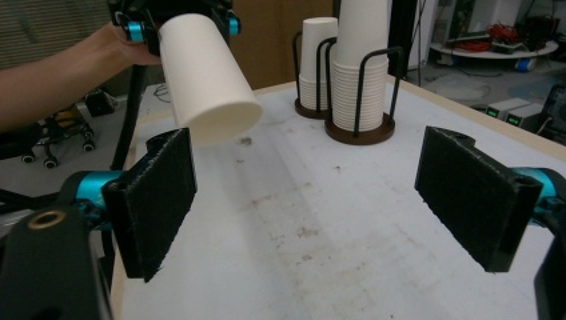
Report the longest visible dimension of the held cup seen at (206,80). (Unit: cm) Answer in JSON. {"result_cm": 10.6}
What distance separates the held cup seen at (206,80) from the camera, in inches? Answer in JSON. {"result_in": 7.9}
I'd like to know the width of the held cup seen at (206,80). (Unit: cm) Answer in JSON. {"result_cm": 5.5}
